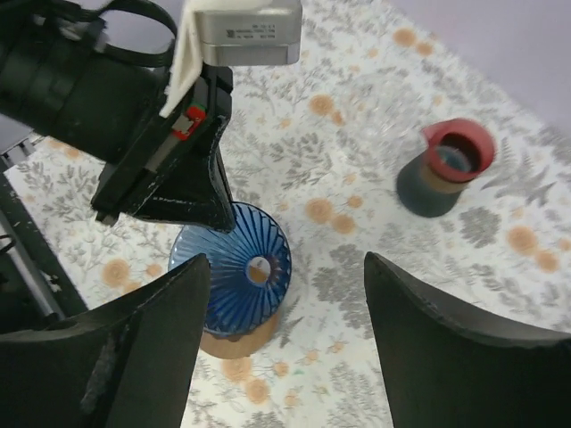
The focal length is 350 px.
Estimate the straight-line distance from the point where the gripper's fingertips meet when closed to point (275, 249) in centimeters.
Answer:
10.0

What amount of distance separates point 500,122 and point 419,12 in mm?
236

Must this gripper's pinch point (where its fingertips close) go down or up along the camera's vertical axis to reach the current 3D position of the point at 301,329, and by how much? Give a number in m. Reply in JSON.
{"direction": "down", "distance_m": 0.128}

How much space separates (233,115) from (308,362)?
39.1cm

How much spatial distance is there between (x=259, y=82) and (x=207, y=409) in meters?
0.496

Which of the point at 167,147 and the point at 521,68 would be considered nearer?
the point at 167,147

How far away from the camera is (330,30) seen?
616 mm

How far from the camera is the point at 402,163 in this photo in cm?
53.1

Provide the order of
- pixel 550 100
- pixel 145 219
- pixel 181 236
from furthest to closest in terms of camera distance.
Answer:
pixel 550 100
pixel 181 236
pixel 145 219

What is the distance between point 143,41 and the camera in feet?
2.095

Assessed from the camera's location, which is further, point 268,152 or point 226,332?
point 268,152

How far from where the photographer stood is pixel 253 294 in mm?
247

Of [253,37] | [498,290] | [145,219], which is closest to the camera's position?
[253,37]

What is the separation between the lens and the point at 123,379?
0.071 meters

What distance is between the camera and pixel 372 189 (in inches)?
20.46

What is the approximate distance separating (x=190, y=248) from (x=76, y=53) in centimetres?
14.2

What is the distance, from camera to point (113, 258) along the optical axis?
50.1cm

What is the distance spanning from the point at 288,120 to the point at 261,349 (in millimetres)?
346

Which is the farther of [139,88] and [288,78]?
[288,78]

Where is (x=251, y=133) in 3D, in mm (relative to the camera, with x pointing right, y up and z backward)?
(-60, 135, -557)

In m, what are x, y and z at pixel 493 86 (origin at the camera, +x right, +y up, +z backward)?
(0.337, 0.217, -0.569)

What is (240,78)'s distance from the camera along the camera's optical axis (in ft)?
1.940

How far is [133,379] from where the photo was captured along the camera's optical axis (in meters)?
0.075

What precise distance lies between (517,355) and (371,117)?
0.550 metres

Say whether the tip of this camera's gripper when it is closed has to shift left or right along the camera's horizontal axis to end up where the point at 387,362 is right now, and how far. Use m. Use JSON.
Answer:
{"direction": "right", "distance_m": 0.033}

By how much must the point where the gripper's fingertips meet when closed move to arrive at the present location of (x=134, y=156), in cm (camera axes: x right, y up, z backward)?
(-7.5, 5.0, -2.3)

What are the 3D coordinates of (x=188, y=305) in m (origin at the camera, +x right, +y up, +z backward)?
(-0.033, -0.029, -0.114)
